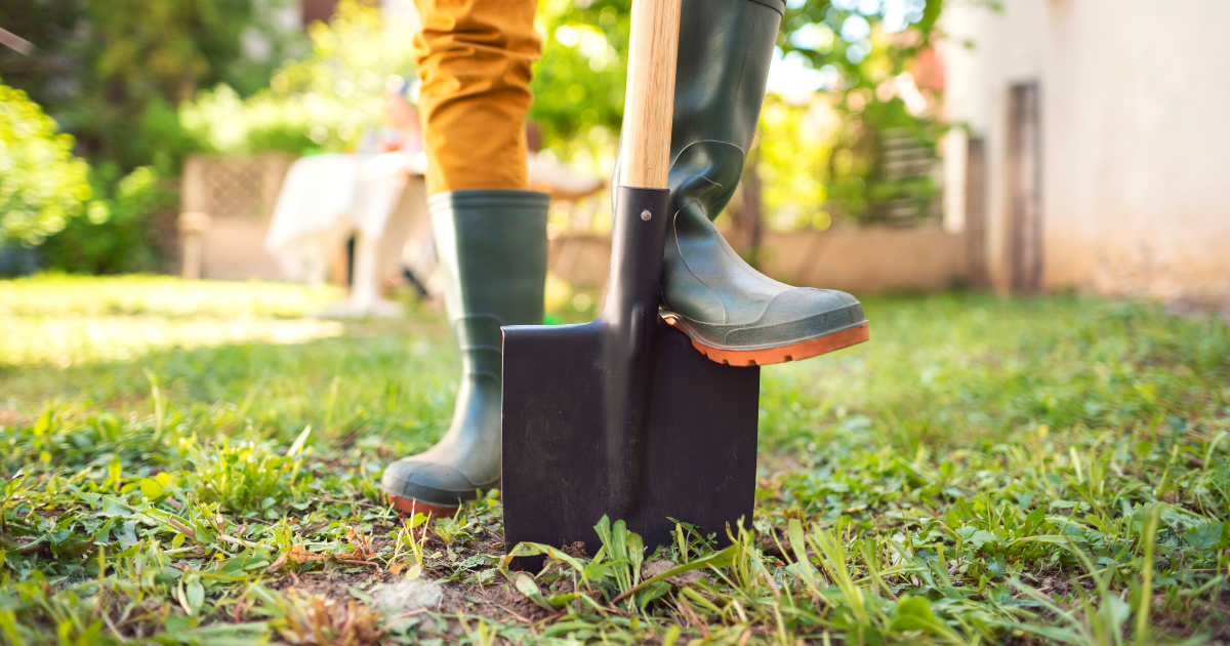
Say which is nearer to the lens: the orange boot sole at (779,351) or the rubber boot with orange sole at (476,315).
The orange boot sole.
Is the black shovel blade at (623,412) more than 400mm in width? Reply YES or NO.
NO.
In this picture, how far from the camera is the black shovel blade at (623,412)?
73.1cm.
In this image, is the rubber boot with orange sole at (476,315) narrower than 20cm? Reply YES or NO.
YES.
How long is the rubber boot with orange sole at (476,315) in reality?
36.4cm.
